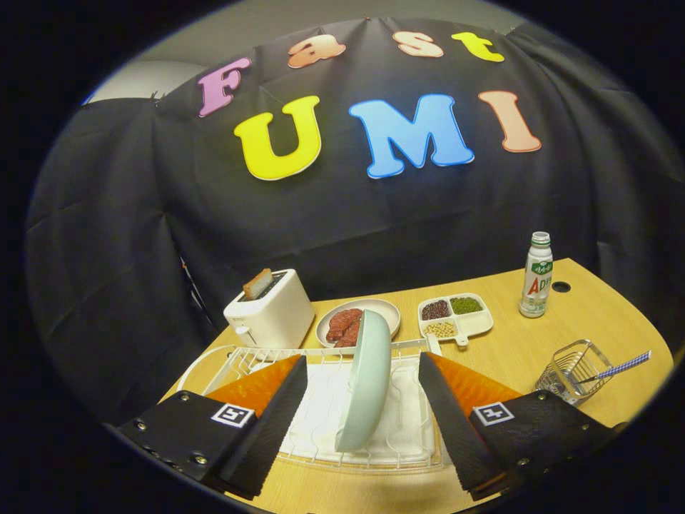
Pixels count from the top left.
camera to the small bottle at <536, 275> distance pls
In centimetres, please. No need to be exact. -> The depth is 34 cm.
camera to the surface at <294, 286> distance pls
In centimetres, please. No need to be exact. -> The depth is 56 cm.
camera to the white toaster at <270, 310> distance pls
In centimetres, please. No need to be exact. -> The depth is 44 cm.
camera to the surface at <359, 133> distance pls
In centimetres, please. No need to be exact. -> The depth is 66 cm.
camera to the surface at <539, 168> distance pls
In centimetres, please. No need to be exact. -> The depth is 57 cm.
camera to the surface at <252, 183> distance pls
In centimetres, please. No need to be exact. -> The depth is 75 cm.
